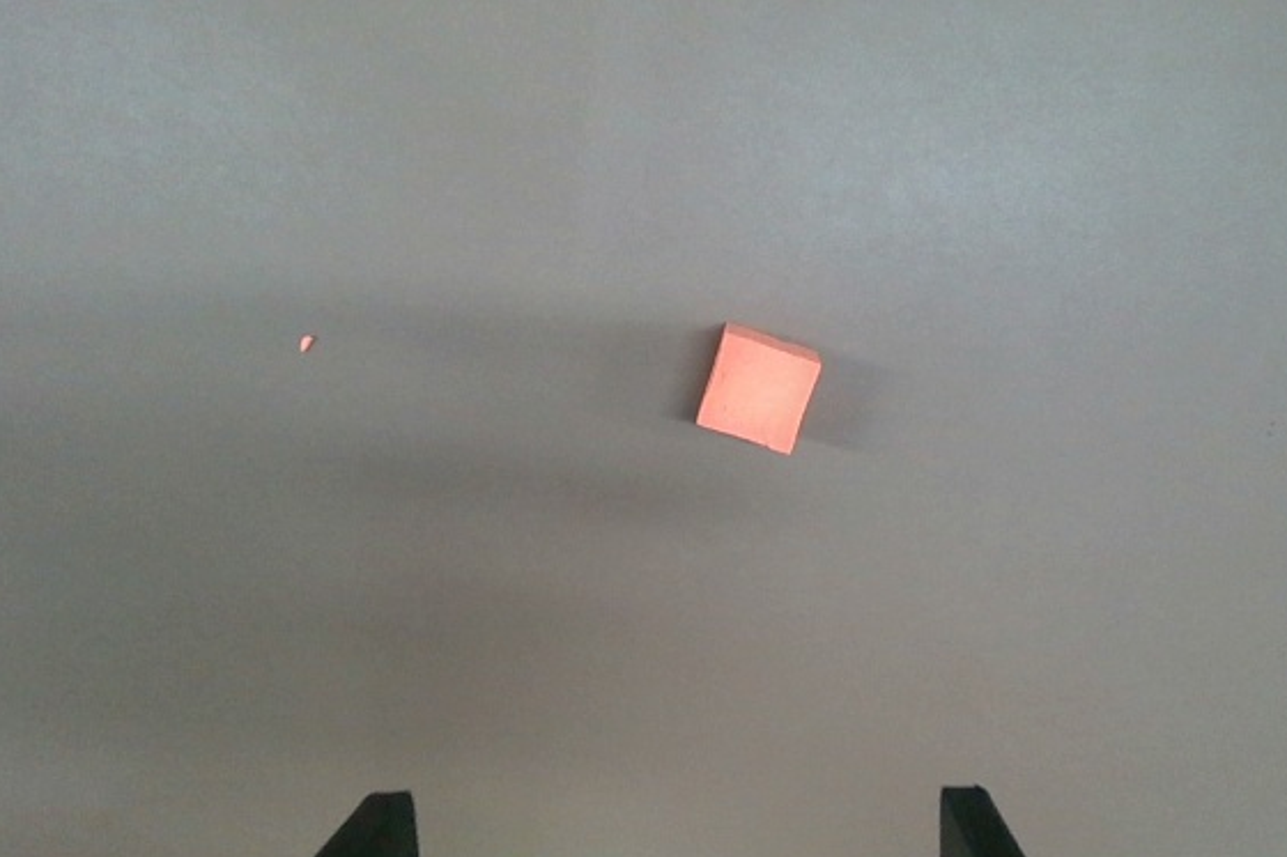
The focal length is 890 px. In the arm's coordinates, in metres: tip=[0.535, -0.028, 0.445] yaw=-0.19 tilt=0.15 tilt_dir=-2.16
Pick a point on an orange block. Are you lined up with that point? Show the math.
Orange block: at (761, 384)
Where the gripper would land: (752, 410)
Offset right in the image ≈ 0.006 m
Offset up in the image ≈ 0.015 m
Image right, in the arm's axes = (cos(yaw), sin(yaw)) = (cos(-0.19), sin(-0.19)) = (0.982, -0.189)
Image up, in the arm's axes = (-sin(yaw), cos(yaw)) = (0.189, 0.982)
Move = offset right × image right + offset up × image up = 0.006 × (0.982, -0.189) + 0.015 × (0.189, 0.982) = (0.009, 0.014) m
New position = tip + move = (0.535, -0.028) + (0.009, 0.014) = (0.544, -0.014) m
Length of the move = √(0.009² + 0.014²) = 0.017 m
Lined up (within 0.02 m)? 0.017 < 0.02, so yes
